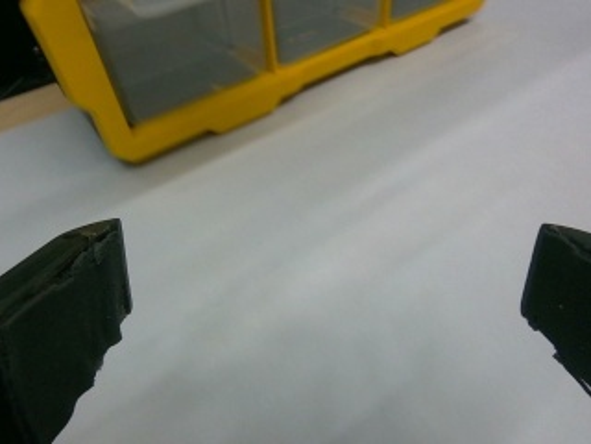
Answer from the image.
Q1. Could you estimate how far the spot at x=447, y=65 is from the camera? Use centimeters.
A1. The distance from the camera to the spot at x=447, y=65 is 36 cm.

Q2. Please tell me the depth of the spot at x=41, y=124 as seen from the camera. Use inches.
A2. The distance between the lens and the spot at x=41, y=124 is 13 in.

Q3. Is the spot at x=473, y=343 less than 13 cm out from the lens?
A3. No

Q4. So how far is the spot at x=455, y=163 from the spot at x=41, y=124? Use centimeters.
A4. The distance from the spot at x=455, y=163 to the spot at x=41, y=124 is 32 cm.

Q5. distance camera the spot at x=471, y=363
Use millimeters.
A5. In this image, the depth of the spot at x=471, y=363 is roughly 185 mm.

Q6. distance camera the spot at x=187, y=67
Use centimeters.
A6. The distance between the lens and the spot at x=187, y=67 is 27 cm.

